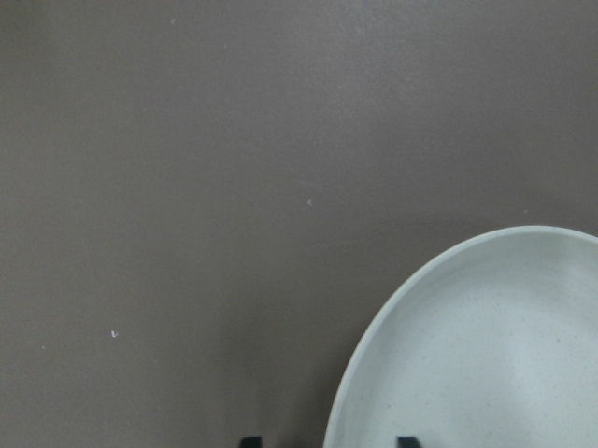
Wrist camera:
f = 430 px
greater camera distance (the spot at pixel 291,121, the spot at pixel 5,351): The spot at pixel 291,121
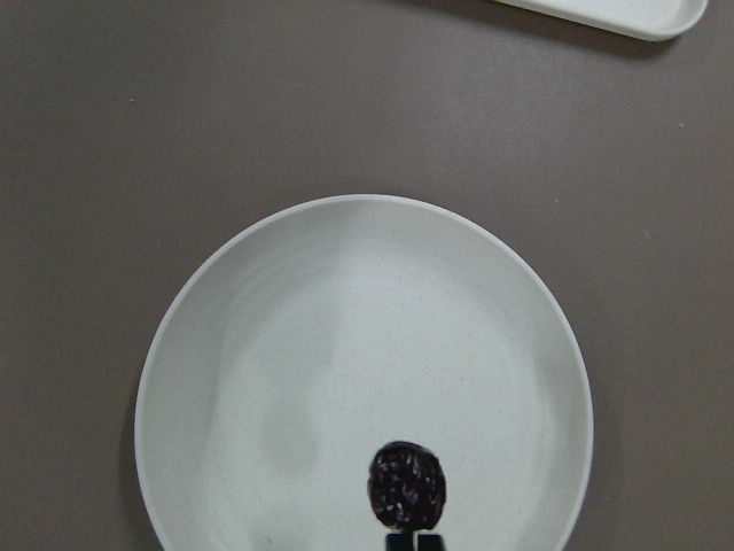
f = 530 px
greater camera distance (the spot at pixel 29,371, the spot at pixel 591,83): The spot at pixel 591,83
